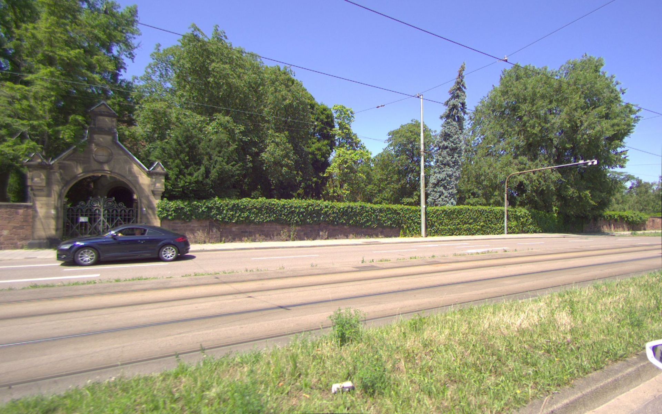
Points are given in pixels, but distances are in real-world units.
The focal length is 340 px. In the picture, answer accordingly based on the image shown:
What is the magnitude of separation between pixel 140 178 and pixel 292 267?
36.1ft

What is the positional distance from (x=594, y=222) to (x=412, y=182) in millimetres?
24044

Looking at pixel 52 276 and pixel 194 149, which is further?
pixel 194 149

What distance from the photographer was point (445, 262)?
11745 millimetres

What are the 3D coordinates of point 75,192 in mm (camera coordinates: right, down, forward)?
(-24019, -1530, 31616)

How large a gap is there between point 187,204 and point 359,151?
25058 millimetres

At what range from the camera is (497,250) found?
53.3 ft

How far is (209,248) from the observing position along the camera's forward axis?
1331cm

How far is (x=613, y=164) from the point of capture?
32.6 metres

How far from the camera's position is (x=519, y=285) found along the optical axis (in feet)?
25.9

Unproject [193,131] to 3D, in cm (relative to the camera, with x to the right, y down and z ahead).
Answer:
(-794, -423, 1919)

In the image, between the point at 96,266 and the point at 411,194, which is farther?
the point at 411,194

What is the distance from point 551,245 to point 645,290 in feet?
48.3

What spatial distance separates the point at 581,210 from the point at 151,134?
40787 millimetres

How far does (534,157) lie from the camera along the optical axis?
3373cm

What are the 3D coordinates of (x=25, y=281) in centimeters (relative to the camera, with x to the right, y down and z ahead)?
(-764, 171, 843)

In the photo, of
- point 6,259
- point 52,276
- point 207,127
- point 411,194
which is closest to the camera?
point 52,276

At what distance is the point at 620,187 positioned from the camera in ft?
121

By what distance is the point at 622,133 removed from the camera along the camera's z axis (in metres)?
31.8

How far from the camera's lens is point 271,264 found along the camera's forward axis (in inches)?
464

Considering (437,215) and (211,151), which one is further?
(437,215)

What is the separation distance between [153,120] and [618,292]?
20436 mm

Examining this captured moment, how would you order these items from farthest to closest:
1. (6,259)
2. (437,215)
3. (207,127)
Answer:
(437,215) > (207,127) > (6,259)
